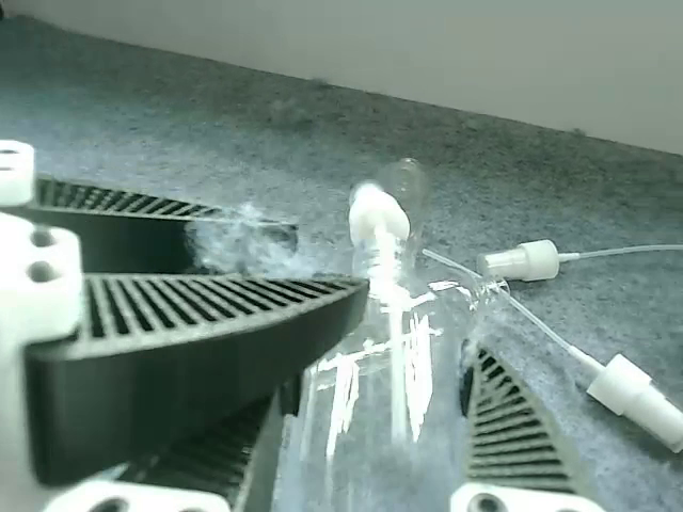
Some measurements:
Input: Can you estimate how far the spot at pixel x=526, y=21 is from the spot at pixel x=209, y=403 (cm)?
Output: 41.3 centimeters or so.
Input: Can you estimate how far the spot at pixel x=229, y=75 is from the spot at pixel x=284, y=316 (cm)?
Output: 48.4 centimeters or so.
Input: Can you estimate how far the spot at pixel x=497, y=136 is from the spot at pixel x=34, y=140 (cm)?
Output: 39.2 centimeters or so.
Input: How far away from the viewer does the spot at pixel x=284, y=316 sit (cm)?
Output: Roughly 8.4 centimeters from the viewpoint.
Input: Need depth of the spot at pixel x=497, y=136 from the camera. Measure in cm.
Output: 41.8 centimeters, roughly.
